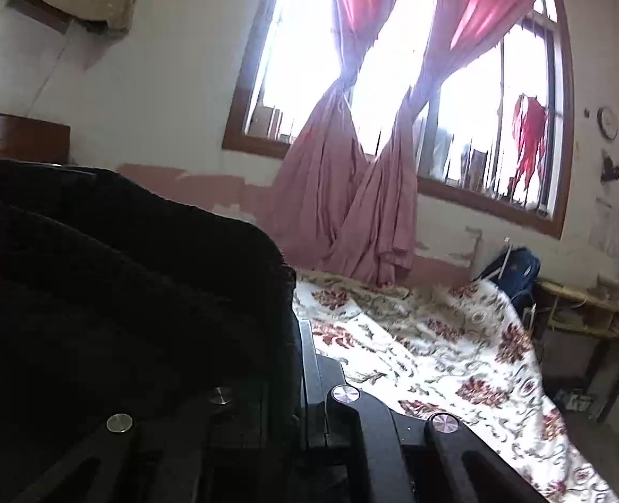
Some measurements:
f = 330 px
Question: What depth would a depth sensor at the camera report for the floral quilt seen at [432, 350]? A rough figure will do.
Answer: 0.9m

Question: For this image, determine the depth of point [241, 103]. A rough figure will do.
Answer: 1.3m

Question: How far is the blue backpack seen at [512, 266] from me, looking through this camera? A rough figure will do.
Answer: 1.2m

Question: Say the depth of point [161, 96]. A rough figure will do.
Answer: 1.3m

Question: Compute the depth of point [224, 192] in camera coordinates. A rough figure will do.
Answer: 1.4m

